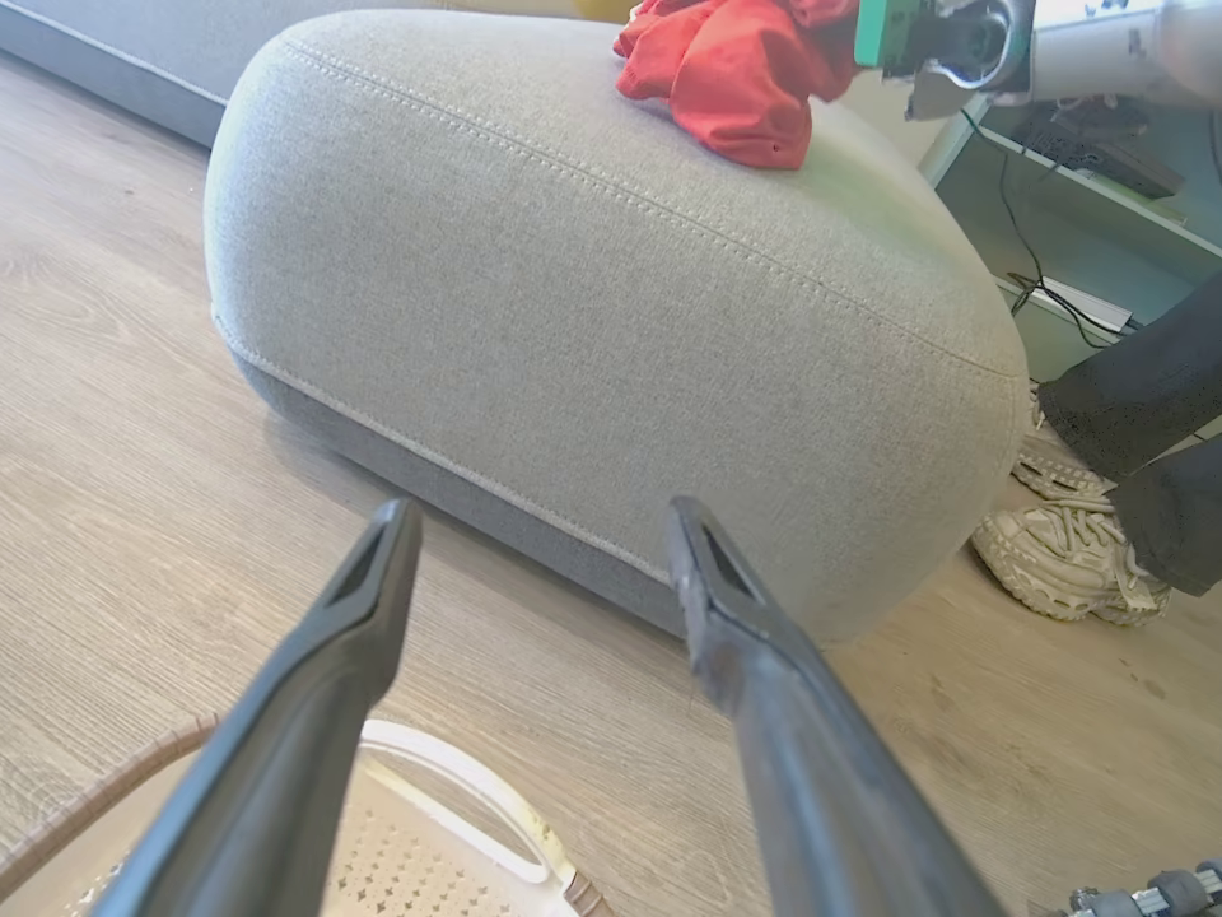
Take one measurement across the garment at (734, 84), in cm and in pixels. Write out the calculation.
Actual span ≈ 14.0 cm
Opposite edges: (618, 84), (848, 84)
Apparent span = 848 - 618 = 230 px
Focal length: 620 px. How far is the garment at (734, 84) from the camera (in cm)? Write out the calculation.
Distance = focal length × actual span / apparent span = 620 × 14.0 / 230 = 37.7 cm
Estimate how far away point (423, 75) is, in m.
0.379
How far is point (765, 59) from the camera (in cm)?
35.7
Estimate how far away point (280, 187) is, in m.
0.404
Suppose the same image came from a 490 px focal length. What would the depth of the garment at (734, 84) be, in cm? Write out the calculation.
Distance = focal length × actual span / apparent span = 490 × 14.0 / 230 = 29.8 cm
